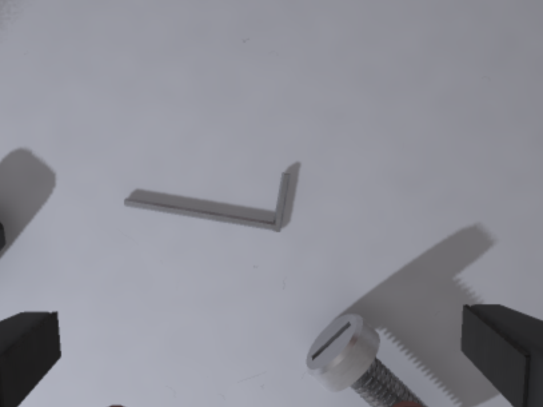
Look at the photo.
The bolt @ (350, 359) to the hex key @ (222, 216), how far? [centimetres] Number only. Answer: 7.3
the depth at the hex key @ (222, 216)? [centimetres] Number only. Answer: 19.0
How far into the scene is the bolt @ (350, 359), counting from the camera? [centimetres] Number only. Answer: 17.1
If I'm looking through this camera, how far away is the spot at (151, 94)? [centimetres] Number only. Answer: 18.5
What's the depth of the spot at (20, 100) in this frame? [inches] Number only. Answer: 7.3
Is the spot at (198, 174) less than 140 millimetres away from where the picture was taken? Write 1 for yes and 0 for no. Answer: 0
